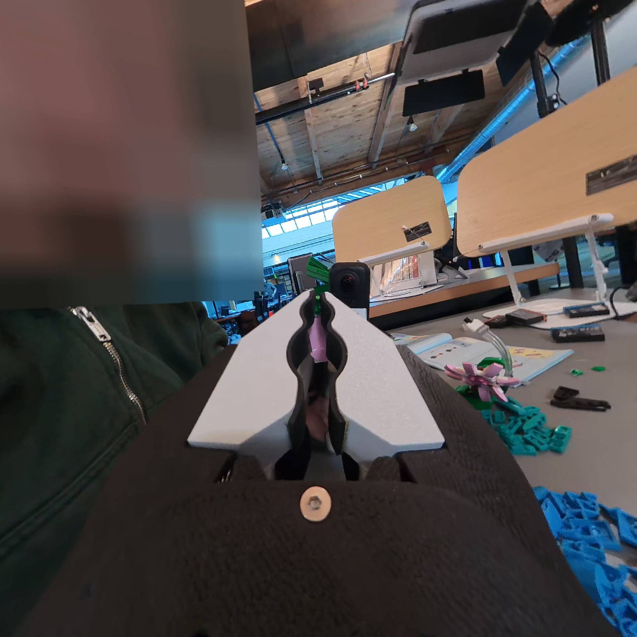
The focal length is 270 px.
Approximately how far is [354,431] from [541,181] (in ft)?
2.222

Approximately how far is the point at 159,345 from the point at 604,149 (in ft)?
2.395

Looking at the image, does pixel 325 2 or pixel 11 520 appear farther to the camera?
pixel 325 2

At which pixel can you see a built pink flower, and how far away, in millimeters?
(479,377), 255 millimeters

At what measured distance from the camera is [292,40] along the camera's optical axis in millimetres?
1885

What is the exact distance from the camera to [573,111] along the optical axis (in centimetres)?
47.2

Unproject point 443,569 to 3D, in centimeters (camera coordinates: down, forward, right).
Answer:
(4.0, 4.2, 2.0)

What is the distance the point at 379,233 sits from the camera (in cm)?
81.9

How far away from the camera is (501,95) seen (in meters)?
4.569

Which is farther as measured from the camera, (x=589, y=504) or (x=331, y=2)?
(x=331, y=2)

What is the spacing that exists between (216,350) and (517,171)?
683mm

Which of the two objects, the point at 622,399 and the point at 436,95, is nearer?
the point at 622,399

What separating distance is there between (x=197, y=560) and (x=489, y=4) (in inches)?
37.58

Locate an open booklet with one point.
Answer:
(482, 351)

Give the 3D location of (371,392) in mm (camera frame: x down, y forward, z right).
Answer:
(22, 78, 15)

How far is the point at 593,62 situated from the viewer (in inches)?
122.37

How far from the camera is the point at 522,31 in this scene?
0.624 metres

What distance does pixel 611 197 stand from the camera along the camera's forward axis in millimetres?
429

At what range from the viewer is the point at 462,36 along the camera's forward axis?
62.7cm

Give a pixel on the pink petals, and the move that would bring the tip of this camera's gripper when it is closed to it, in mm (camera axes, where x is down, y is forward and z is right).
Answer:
[317, 339], offset (25, -7, 0)
